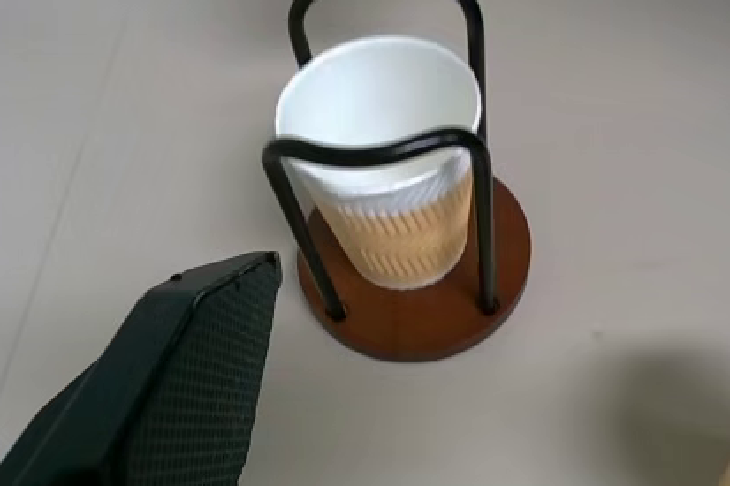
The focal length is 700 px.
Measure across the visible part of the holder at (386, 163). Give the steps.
Actual size ≈ 7.1 cm
Edges: (273, 188), (484, 143)
Apparent size = √((484 − 273)² + (188 − 143)²) = 216 px
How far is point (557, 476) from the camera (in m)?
0.274
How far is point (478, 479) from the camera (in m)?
0.277
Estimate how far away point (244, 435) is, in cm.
9.0
